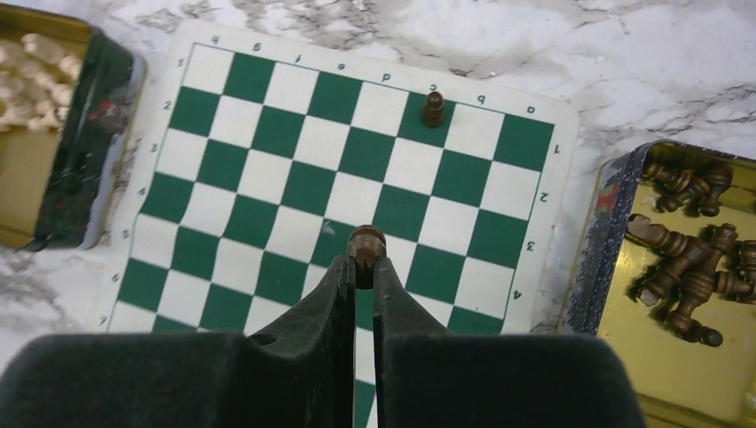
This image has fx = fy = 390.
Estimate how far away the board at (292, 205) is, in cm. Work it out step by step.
Actual size ~ 33.3 cm
Edges: (132, 171), (543, 260)
Size in pixels = sqrt((543 - 132)**2 + (260 - 171)**2) = 421 px
Depth = focal length * actual size / size in pixels = 390 * 33.3 / 421 = 30.8 cm
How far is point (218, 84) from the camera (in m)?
0.32
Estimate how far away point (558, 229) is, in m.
0.28
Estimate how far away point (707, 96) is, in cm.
27.8
